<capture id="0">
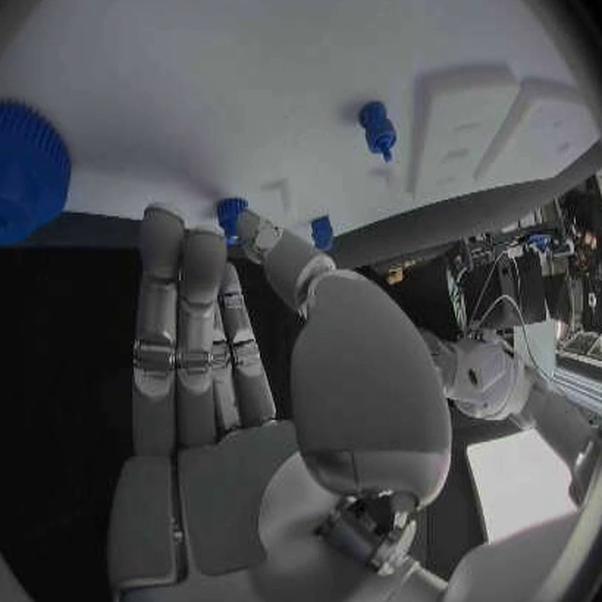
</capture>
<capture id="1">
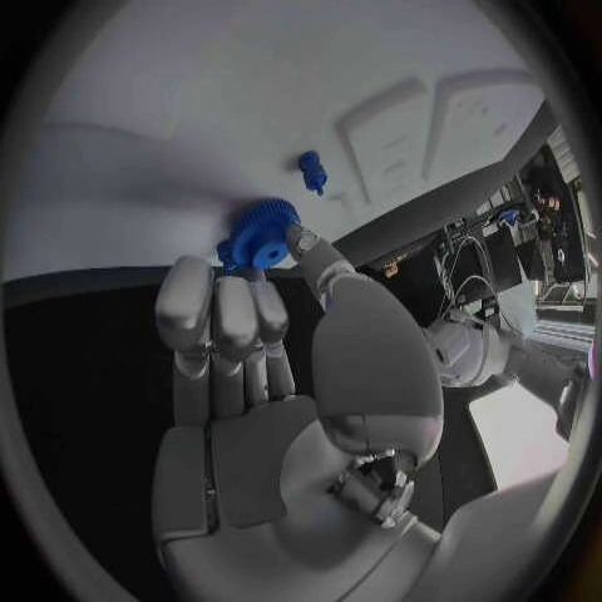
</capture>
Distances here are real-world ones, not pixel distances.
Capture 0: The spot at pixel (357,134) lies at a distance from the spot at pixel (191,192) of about 94 millimeters.
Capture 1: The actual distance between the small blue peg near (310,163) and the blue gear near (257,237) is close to 56 millimeters.
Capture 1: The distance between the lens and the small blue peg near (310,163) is 83 millimeters.
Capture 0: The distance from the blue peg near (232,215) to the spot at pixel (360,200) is 110 millimeters.
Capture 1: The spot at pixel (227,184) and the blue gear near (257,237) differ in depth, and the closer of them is the spot at pixel (227,184).
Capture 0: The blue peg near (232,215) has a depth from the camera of 114 millimeters.
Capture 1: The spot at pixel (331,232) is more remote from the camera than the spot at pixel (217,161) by 143 millimeters.
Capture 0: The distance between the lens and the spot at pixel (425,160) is 104 millimeters.
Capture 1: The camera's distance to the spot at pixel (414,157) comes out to 95 millimeters.
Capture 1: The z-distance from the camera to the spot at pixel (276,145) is 73 millimeters.
